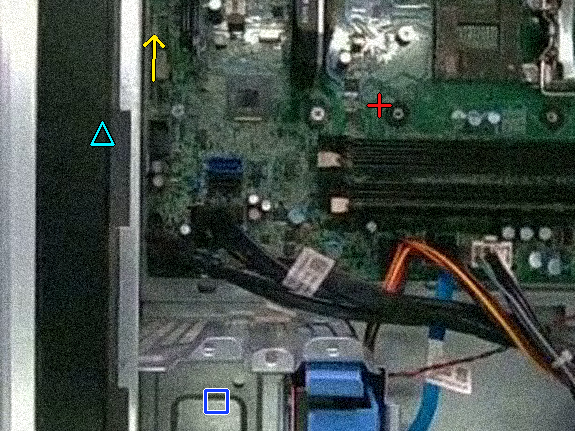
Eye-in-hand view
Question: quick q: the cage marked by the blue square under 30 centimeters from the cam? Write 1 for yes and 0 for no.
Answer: 0

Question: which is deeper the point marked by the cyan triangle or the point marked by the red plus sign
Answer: point marked by the red plus sign

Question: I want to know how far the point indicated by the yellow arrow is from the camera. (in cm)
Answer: 35.9

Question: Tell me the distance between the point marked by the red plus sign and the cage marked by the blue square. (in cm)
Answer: 16.6

